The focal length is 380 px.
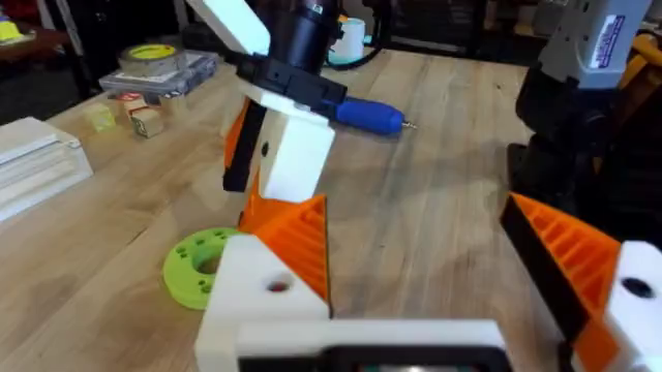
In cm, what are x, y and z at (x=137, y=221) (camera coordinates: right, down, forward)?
(-21.2, 3.5, 41.7)

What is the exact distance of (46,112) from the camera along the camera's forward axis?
8.231ft

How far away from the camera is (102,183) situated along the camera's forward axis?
0.471 metres

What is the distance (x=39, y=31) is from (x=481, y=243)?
161.4 centimetres

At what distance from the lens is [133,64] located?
0.649 meters

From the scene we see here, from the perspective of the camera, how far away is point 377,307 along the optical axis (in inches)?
13.23

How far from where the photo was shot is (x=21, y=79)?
2931mm

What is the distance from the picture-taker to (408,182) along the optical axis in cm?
48.8

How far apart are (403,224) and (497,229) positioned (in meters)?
0.103

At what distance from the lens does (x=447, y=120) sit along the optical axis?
2.070 feet

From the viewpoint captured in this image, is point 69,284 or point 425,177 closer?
point 69,284

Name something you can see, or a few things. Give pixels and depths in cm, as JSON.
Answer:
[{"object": "blue label", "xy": [607, 42], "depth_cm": 32.4}]

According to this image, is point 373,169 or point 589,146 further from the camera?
point 373,169

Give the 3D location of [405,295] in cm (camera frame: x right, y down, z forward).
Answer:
(7.2, 9.7, 34.7)

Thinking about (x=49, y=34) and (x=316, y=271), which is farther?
(x=49, y=34)

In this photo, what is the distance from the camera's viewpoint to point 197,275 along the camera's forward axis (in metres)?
0.336

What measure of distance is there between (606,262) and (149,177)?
0.484 metres

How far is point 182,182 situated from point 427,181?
0.314 m
